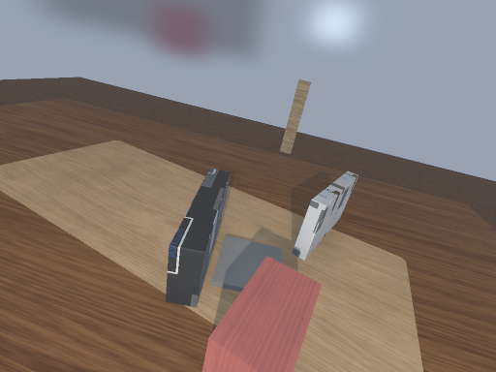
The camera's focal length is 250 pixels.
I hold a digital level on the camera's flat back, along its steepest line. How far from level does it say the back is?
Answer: 63 degrees
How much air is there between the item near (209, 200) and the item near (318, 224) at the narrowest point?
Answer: 102 mm
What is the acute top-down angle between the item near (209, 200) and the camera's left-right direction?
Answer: 86 degrees
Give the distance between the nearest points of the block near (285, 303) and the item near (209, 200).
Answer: 42 mm
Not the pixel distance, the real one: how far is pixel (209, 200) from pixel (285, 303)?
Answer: 137 mm
